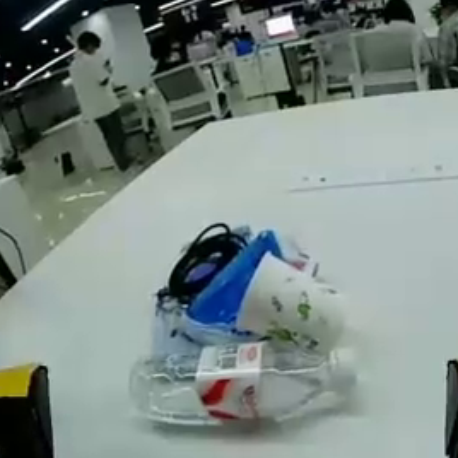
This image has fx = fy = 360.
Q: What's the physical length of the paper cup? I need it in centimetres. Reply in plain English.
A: It comes to about 8.3 cm.
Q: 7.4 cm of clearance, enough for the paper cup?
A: yes
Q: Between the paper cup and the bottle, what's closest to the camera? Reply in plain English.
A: The bottle.
